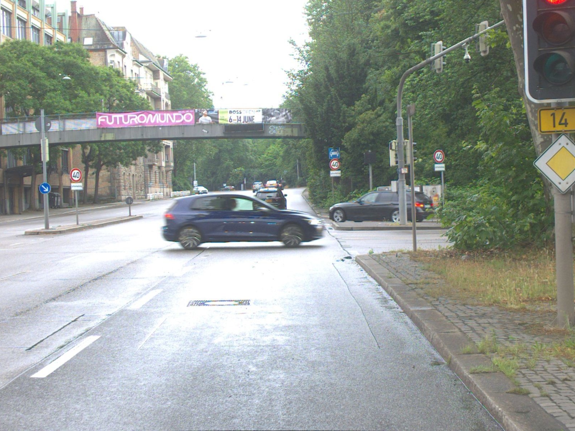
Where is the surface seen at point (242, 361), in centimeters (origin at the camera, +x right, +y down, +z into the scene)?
(-40, 128, 1081)

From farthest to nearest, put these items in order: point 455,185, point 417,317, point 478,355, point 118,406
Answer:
point 455,185
point 417,317
point 478,355
point 118,406

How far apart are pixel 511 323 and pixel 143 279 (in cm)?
965

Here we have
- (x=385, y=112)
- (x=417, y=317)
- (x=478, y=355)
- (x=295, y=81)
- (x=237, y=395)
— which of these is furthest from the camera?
(x=295, y=81)

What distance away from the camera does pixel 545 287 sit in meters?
16.0

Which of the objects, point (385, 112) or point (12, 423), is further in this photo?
point (385, 112)

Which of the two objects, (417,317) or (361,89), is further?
(361,89)

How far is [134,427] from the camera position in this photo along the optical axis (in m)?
7.87

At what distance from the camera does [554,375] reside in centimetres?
923

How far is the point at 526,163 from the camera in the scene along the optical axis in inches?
951

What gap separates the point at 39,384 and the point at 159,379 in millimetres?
939

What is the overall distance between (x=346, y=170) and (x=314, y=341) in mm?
53255

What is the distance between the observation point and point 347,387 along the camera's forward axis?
9474 mm

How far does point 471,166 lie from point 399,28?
1517 centimetres

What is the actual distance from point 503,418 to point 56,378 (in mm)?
3871

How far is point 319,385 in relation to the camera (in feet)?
31.4

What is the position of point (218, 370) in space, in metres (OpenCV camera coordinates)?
(-0.58, 1.29, 10.30)

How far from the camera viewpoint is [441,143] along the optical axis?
6474 cm

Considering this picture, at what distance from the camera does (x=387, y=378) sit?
9908 mm

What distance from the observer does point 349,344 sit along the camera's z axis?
11.9 meters

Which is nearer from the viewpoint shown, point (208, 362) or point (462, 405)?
point (462, 405)

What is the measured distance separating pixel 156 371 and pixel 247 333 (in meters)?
2.84

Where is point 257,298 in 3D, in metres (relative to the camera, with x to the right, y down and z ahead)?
(-0.41, 1.15, 17.19)
